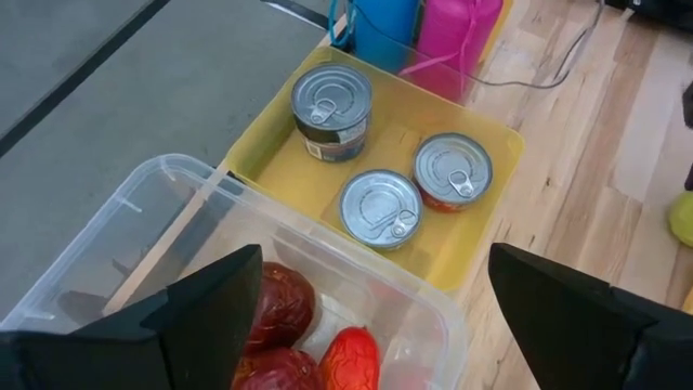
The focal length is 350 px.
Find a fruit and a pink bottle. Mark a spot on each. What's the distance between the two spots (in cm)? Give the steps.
Fruit: at (350, 364), depth ≈ 27.9 cm
Pink bottle: at (460, 21), depth ≈ 32.9 cm
Gap in the image plane ≈ 31.8 cm
Depth gap = 32.9 − 27.9 = 5.0 cm
Total distance = √(gap in the image plane² + depth gap²) = √(31.8² + 5.0²) = 32.2 cm
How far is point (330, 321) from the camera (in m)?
0.351
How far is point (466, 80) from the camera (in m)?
0.378
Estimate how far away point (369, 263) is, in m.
0.227
